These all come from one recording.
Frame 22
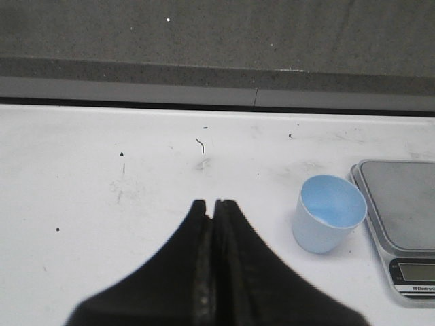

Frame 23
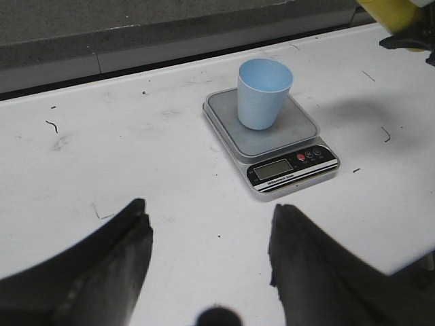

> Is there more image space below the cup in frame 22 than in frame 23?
no
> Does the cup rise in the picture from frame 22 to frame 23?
yes
